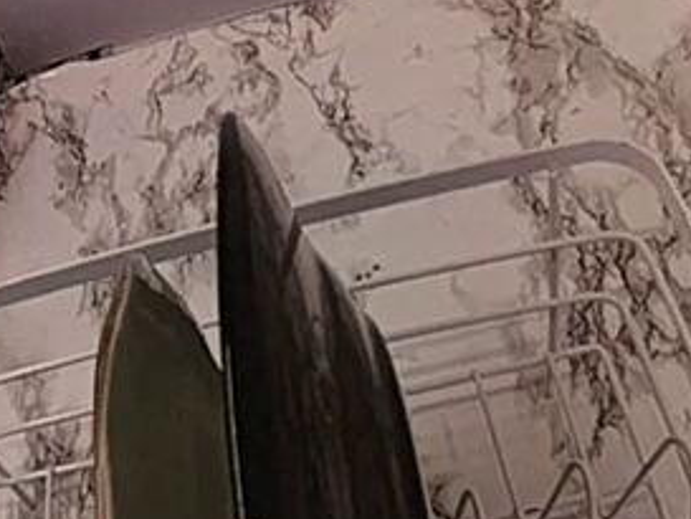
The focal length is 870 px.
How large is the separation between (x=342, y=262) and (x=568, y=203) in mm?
112

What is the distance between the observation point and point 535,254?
1.301ft

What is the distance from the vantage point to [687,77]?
1.522 feet

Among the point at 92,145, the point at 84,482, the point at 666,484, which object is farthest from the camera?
the point at 92,145

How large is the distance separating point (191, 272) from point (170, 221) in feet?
0.132

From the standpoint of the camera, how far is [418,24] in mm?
534

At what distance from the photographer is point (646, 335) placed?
1.173ft

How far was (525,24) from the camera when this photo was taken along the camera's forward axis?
1.698ft

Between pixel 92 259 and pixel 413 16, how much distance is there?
31.3cm

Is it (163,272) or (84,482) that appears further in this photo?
(163,272)

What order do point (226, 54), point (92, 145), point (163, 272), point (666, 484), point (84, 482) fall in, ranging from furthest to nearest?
1. point (226, 54)
2. point (92, 145)
3. point (163, 272)
4. point (84, 482)
5. point (666, 484)

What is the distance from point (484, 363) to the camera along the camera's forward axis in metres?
0.364

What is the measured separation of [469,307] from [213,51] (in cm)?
26.9

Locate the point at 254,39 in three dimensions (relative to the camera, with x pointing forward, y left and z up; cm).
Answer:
(55.3, 6.0, 14.2)

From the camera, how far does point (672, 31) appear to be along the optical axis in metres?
0.493

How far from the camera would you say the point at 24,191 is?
0.498 metres

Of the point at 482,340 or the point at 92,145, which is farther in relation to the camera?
the point at 92,145

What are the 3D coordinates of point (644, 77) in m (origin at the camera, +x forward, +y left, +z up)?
(0.468, -0.165, 0.106)

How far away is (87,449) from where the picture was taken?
14.66 inches

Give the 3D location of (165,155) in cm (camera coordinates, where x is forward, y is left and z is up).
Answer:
(49.2, 10.3, 6.0)

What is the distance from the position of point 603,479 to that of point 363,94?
0.266 m

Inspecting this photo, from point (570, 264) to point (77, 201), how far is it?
0.896 feet

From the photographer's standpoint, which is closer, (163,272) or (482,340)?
(482,340)
